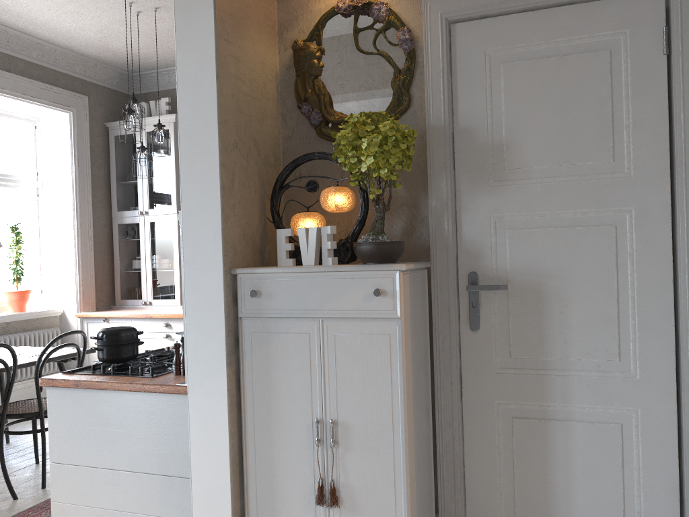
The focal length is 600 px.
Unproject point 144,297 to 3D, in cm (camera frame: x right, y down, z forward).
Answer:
(-226, 40, 598)

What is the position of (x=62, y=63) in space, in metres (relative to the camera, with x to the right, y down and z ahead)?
(-2.90, -1.84, 5.63)

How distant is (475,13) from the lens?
2232mm

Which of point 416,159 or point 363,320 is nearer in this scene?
point 363,320

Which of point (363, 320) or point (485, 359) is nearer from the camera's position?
point (363, 320)

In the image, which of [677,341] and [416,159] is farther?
[416,159]

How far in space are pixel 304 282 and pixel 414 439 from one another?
0.66 metres

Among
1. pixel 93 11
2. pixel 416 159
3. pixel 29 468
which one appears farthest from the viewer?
pixel 93 11

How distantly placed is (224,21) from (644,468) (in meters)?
2.20

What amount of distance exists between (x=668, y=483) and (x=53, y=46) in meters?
5.75

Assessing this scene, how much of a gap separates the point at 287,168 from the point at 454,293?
0.82m

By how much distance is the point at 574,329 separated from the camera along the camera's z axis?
85.0 inches

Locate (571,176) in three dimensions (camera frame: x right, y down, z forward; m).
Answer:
(0.73, -0.30, 2.16)

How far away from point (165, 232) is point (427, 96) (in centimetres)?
427

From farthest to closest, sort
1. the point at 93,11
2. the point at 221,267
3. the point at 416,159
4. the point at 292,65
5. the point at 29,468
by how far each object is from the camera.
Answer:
the point at 93,11 > the point at 29,468 > the point at 292,65 > the point at 416,159 > the point at 221,267

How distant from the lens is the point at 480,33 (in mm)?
2250

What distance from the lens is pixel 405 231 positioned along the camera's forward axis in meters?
2.39

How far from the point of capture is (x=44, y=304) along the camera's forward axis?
581 cm

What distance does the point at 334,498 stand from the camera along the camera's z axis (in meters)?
2.04

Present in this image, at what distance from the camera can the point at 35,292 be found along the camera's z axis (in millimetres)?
5798

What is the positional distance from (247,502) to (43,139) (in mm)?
4997

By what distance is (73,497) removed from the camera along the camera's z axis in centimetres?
246

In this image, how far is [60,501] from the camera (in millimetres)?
2487
